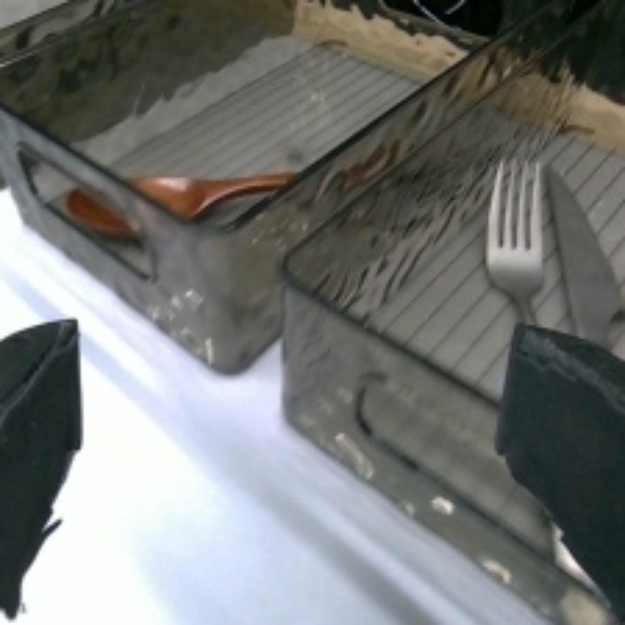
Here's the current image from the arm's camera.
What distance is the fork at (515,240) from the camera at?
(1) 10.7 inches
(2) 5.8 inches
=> (1)
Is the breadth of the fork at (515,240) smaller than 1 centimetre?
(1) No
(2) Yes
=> (1)
